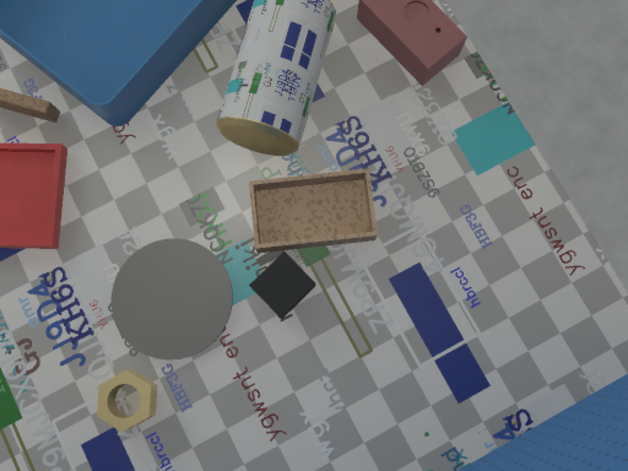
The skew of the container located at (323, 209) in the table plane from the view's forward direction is 85 degrees.
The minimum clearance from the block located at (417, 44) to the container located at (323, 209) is 9.1 centimetres.
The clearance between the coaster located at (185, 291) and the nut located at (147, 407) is 1.4 centimetres.
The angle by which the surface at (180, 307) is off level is 0 degrees.
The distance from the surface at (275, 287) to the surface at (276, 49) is 17.7 centimetres.
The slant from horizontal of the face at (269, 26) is 17 degrees.
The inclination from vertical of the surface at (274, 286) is 90 degrees.
